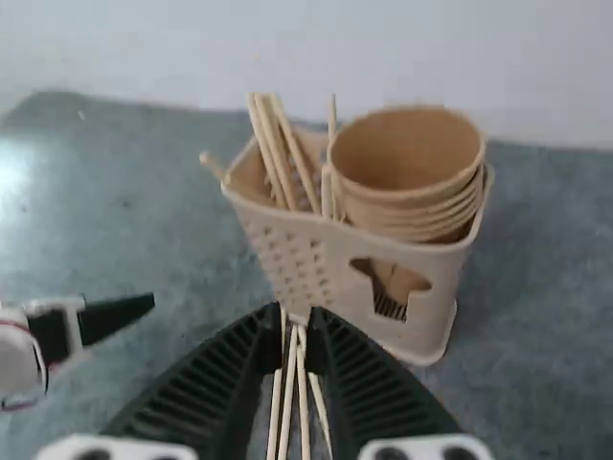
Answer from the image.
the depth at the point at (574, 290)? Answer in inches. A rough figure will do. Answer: Approximately 13 inches
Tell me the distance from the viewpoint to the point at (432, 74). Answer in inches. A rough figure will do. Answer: Approximately 18 inches
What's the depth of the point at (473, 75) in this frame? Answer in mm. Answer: Approximately 433 millimetres
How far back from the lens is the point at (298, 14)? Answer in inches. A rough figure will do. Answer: Approximately 18 inches
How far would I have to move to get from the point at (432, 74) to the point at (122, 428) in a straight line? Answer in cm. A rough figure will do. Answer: Approximately 45 centimetres
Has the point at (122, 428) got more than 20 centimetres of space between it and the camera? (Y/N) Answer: N
